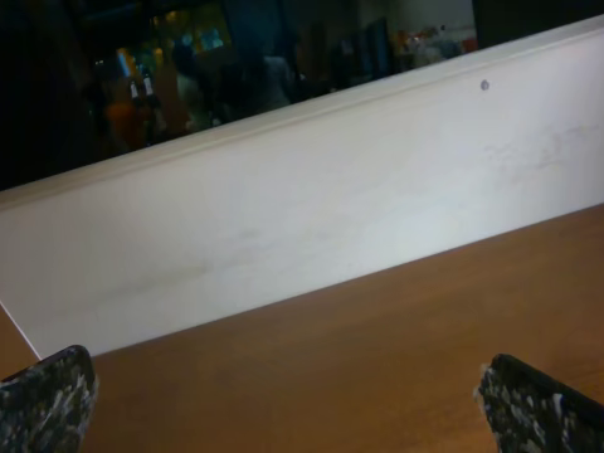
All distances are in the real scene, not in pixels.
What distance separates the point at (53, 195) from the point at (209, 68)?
A straight line from the point at (53, 195) to the point at (209, 68) would be 396 mm long.
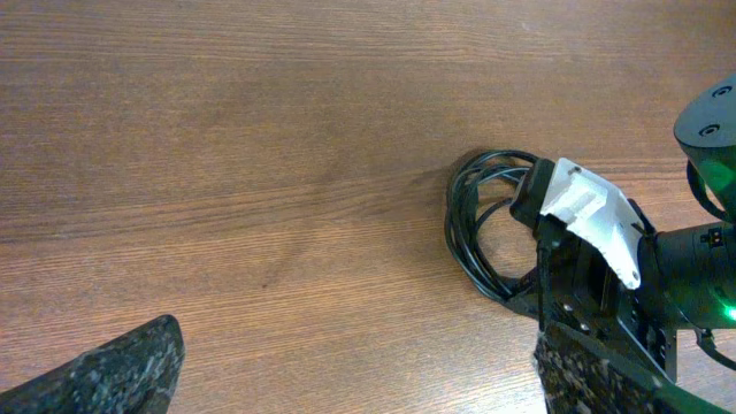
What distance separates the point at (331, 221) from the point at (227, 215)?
A straight line from the point at (331, 221) to the point at (227, 215) would be 89 mm long.
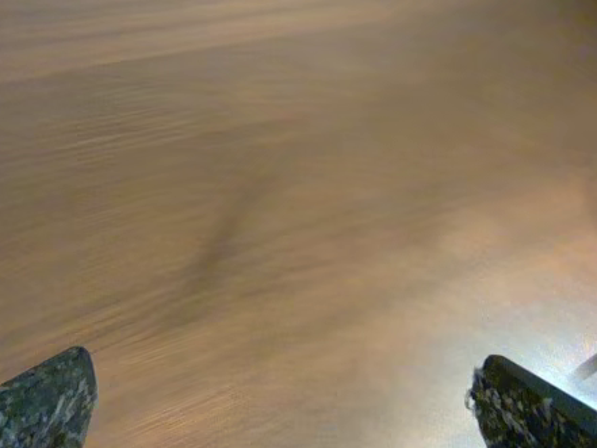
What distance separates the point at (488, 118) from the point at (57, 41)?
A straight line from the point at (488, 118) to the point at (57, 41) would be 491 mm long.
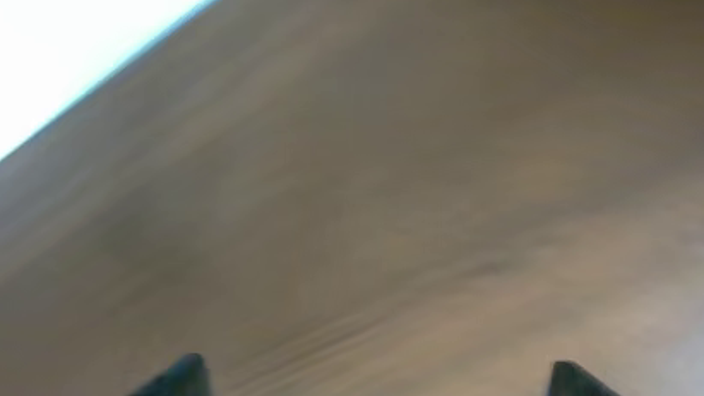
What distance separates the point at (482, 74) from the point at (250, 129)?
A straight line from the point at (482, 74) to the point at (250, 129) would be 249 mm long.
